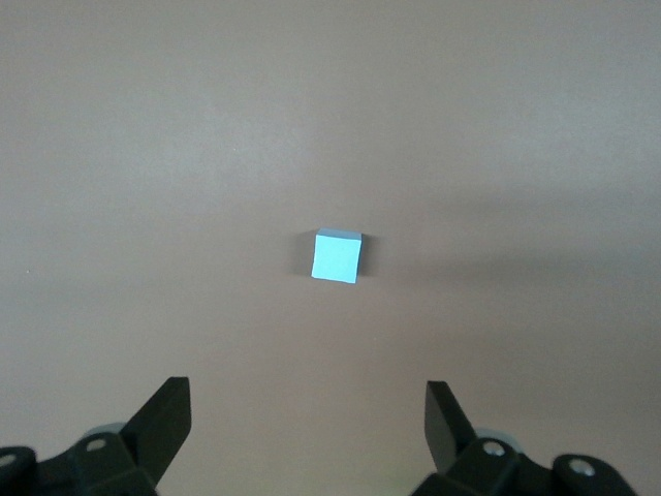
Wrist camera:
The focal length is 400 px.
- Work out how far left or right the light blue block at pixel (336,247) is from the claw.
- right by 1.3cm
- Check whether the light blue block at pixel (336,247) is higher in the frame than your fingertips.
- yes
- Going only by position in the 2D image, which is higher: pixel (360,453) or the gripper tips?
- the gripper tips
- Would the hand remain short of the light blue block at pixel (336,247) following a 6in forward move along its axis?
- yes
